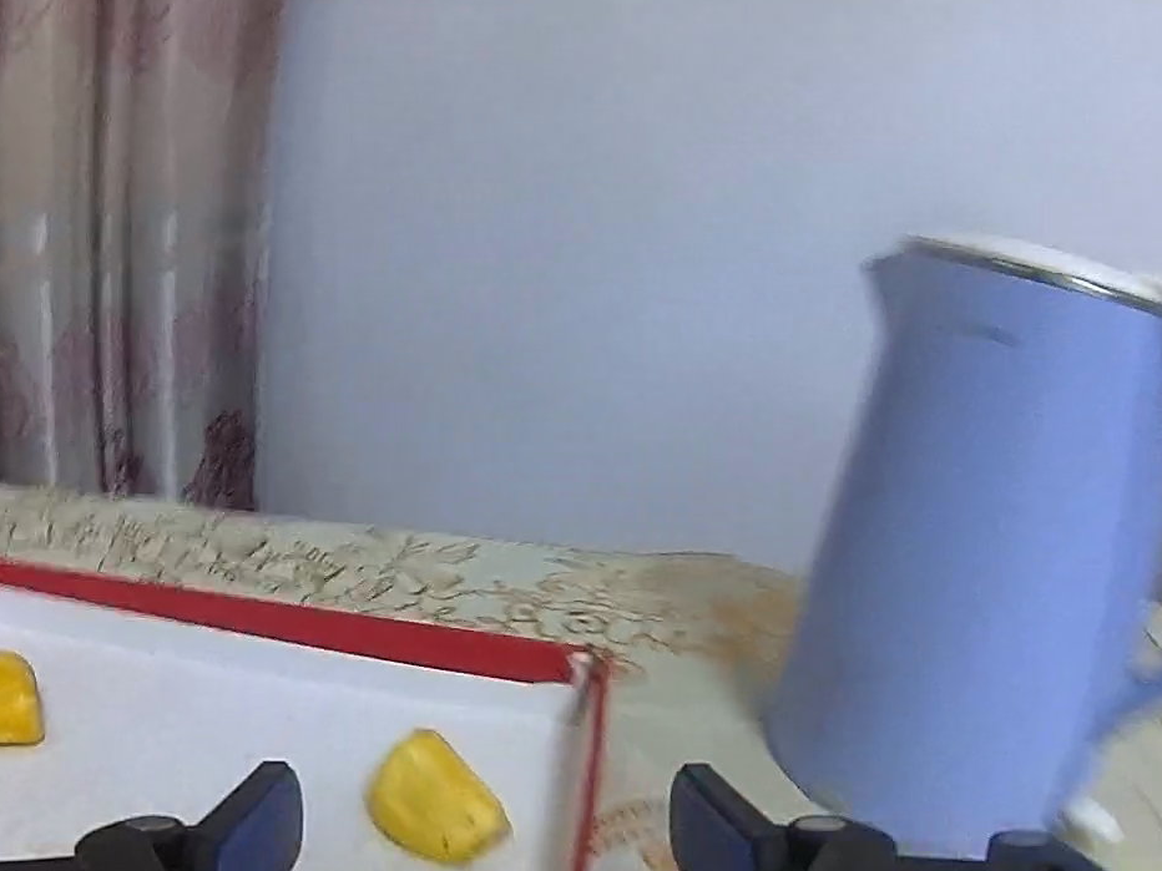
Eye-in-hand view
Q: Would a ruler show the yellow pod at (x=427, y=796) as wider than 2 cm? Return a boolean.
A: true
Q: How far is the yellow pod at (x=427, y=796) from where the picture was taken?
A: approximately 29.7 cm
